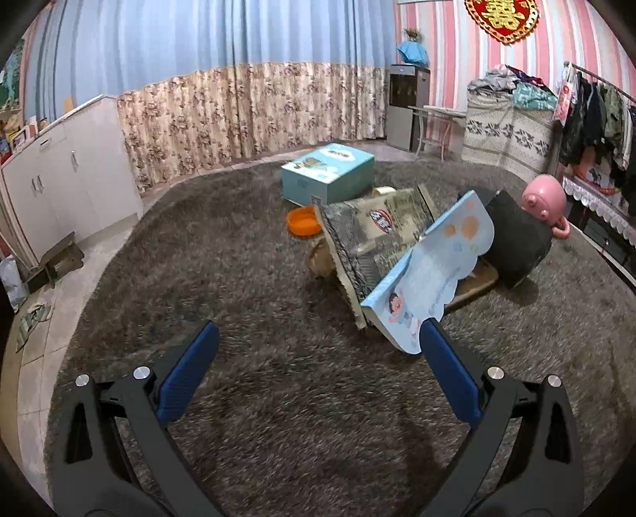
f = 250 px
Relative to the camera, the newspaper located at (373, 234) sits at a depth of 16.9 centimetres.
The distance between the lens and the point at (182, 133) is 165.8 centimetres.
Relative to the camera, the light-blue card located at (433, 262) sits at a depth of 17.3 centimetres.
The distance from the point at (122, 133) to the point at (417, 195) is 200.6 centimetres.
The point at (419, 437) lies at roughly 9.9 centimetres from the camera.
The real-world distance between the light-blue card located at (433, 262) and the newspaper located at (373, 234) is approximately 5.3 centimetres.
Going straight from the point at (265, 425) to the point at (436, 374) covers 9.3 centimetres.
